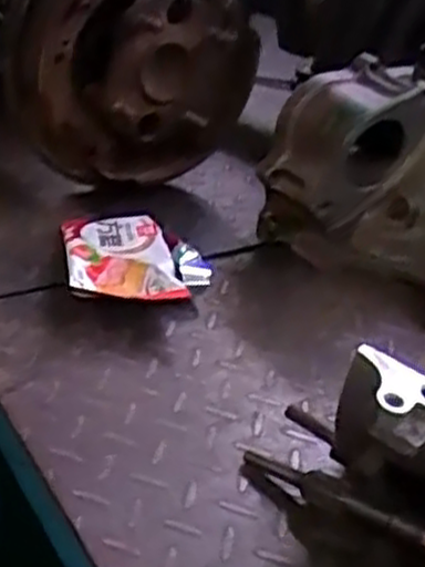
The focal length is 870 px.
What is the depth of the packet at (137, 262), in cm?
71.9
